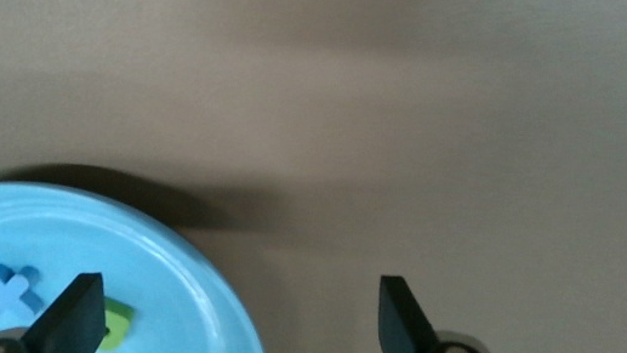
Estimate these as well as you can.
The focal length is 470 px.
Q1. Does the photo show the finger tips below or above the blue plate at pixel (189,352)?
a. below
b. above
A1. b

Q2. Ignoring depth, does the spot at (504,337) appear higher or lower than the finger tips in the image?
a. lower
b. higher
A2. a

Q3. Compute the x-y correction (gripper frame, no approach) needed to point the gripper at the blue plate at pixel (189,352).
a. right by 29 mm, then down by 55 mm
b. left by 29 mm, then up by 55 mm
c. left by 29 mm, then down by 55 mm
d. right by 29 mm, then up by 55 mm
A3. c

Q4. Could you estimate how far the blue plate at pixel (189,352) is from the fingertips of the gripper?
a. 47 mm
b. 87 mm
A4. b

